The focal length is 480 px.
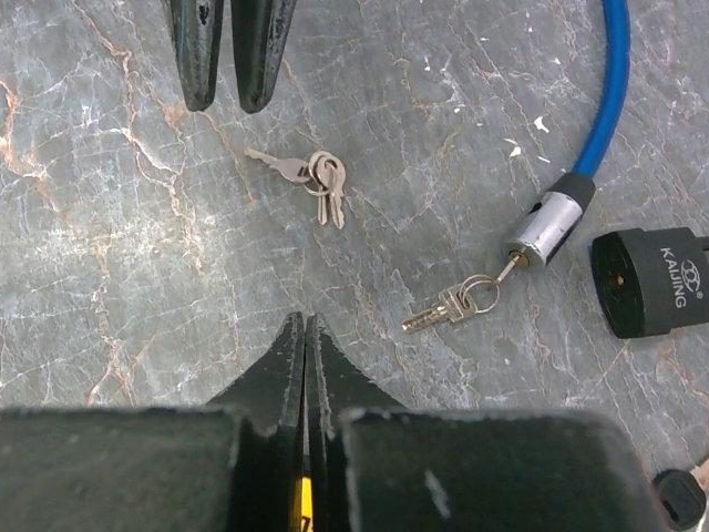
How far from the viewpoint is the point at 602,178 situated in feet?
0.977

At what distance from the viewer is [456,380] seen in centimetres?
25.8

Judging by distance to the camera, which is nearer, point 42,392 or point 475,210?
point 42,392

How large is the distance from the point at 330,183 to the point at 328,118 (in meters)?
0.040

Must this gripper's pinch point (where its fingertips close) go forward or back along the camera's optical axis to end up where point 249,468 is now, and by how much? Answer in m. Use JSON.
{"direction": "back", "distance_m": 0.107}

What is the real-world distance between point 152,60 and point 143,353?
0.165 meters

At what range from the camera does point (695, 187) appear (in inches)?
12.12

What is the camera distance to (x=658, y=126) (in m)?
0.312

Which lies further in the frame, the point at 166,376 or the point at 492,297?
the point at 492,297

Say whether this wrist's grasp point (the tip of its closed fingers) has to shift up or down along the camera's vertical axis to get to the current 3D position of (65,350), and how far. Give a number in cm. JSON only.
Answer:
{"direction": "down", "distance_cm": 2.5}

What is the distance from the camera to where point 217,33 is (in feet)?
0.345

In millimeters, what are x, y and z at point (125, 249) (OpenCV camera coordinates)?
(-120, -8, 240)

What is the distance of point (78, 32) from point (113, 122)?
6.0 cm

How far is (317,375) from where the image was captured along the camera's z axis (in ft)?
0.310

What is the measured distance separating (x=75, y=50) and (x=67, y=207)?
0.094 metres

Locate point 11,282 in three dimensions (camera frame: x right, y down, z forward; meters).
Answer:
(-0.174, 0.008, 0.227)

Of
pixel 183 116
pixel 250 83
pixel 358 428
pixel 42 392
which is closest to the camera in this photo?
pixel 358 428

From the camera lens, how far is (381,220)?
10.56 inches

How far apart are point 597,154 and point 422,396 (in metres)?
0.170

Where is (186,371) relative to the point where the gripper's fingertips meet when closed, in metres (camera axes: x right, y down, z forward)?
(-0.069, 0.036, 0.085)

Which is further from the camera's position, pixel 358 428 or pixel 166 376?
pixel 166 376

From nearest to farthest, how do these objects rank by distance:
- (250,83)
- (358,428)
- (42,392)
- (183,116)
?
(358,428), (250,83), (42,392), (183,116)

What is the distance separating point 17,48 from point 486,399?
12.68 inches

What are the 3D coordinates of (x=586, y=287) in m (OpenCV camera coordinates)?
(0.130, 0.012, 0.282)

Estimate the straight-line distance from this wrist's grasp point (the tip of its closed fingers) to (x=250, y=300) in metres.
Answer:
0.105

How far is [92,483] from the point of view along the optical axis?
3.0cm

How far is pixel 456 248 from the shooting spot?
272 millimetres
